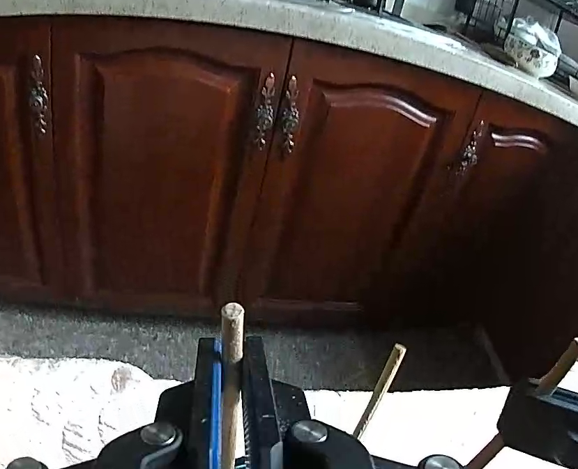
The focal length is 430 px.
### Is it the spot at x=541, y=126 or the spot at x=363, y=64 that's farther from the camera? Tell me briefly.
The spot at x=541, y=126.

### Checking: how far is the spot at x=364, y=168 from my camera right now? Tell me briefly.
818mm or so.

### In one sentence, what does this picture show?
A black gripper holds an upright wooden stick in front of dark reddish-brown kitchen cabinets.

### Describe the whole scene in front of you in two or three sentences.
I'm facing a row of dark reddish-brown wooden cabinet doors with ornate metal handles, under a pale countertop. My black gripper is at the bottom of the view with a wooden stick between its jaws, and more thin sticks are visible to the right. Below the cabinets is a dark grey strip, with a bright white surface nearer to me.

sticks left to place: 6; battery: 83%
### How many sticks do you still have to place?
6 sticks

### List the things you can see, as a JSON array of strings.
["wooden cabinet doors", "ornate metal handles", "pale countertop", "patterned white bowl", "black wire rack", "black gripper", "wooden sticks", "white surface"]

